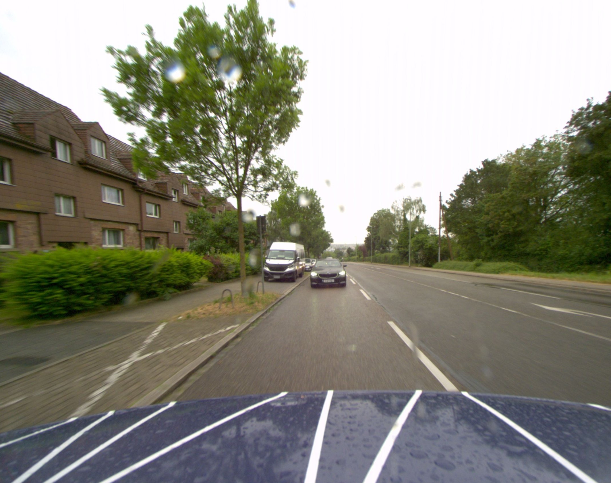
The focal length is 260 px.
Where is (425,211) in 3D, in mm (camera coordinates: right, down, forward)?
(22095, -5477, 46183)

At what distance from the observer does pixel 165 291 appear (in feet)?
32.6

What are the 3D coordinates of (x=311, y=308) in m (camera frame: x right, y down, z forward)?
(0.24, 2.22, 8.51)

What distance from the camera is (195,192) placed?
290 inches

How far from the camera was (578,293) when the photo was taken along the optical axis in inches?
391

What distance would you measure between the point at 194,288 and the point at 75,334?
709 centimetres

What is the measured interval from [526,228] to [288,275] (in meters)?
23.0

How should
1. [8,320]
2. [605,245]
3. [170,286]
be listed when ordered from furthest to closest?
[605,245] > [170,286] > [8,320]

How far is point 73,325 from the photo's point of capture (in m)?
6.49

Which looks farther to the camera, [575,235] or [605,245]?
[575,235]

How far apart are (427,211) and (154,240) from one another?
44.4 metres

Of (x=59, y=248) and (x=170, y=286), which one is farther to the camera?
(x=59, y=248)

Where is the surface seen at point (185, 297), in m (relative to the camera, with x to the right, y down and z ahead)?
(-4.67, 2.26, 10.75)

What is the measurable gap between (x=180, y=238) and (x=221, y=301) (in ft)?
60.5

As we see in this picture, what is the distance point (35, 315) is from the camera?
611cm

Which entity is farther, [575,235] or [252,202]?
[575,235]

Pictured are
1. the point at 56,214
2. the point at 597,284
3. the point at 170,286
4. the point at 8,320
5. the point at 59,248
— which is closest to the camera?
the point at 8,320

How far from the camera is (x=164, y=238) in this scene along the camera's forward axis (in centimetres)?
2292

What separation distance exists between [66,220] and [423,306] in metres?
17.6

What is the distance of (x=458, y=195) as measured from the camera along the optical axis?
1356 inches

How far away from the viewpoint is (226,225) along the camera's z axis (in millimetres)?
20897

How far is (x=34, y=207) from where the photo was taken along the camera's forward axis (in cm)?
1339

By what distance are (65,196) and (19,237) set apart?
2918 mm
